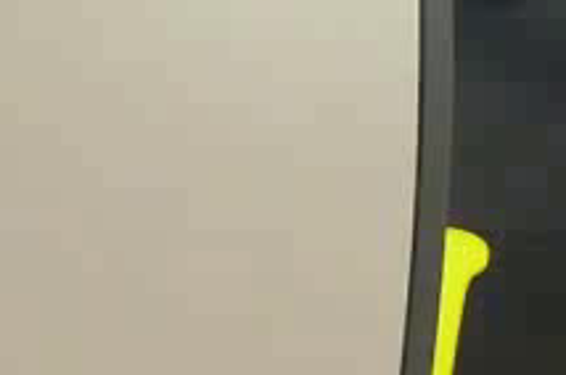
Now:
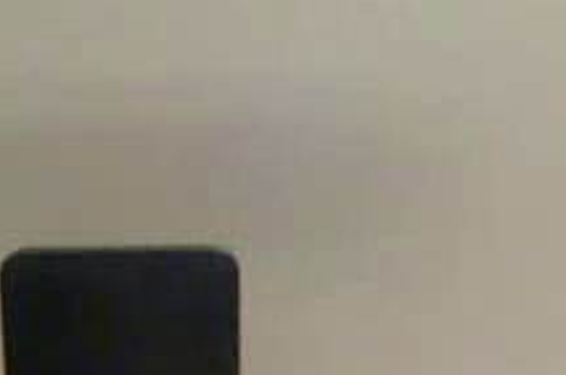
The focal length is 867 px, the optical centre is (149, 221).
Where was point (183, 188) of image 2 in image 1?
out of view
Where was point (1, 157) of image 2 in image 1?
out of view
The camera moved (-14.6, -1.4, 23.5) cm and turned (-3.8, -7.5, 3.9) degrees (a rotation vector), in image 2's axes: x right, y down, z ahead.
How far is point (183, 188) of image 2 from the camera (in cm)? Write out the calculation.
Match in image 1: out of view, so can't triangulate
Depth: about 13.3 cm
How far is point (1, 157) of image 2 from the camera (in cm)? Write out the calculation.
Match in image 1: out of view, so can't triangulate
Depth: about 13.1 cm
